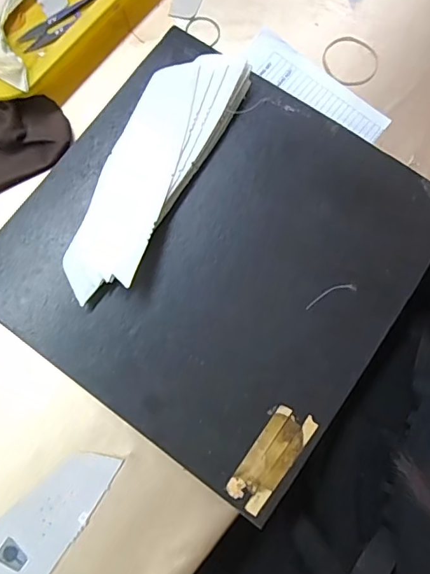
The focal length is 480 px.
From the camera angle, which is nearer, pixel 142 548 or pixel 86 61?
pixel 142 548

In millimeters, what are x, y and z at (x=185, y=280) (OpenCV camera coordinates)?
(-24, -5, 389)

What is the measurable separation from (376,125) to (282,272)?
6.73 inches

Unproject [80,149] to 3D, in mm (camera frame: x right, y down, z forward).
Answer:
(-116, -118, 404)

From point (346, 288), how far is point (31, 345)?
259 millimetres

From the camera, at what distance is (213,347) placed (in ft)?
1.272

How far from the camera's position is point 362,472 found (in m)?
0.421

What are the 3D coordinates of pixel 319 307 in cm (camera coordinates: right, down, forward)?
(8.5, 1.6, 39.6)

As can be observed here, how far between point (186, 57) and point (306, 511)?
0.428m

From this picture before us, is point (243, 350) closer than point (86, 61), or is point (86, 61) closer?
point (243, 350)

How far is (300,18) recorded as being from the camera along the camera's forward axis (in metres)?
0.456

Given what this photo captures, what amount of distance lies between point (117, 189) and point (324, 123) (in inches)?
7.50

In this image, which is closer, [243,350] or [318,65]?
[243,350]

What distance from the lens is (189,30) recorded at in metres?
0.446

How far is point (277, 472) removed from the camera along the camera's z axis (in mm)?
375

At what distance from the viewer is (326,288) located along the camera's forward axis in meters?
0.398

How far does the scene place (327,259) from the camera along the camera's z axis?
1.320 feet

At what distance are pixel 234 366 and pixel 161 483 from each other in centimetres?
10.7

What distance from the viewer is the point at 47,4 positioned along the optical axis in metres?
0.441

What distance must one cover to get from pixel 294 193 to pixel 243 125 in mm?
75

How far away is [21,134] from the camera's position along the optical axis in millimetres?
410
